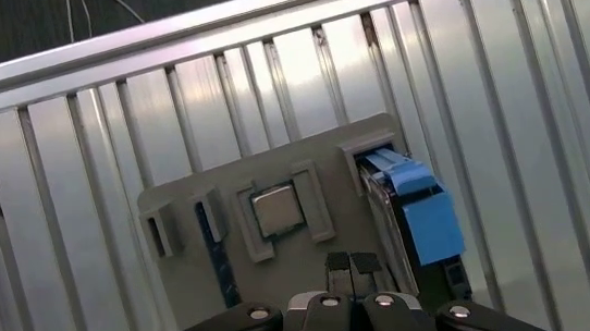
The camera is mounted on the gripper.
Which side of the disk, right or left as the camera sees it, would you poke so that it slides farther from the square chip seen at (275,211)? Left
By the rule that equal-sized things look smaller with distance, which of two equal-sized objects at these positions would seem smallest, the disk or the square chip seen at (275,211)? The square chip
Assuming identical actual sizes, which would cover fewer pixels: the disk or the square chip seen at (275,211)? The square chip
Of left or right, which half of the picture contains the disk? Right
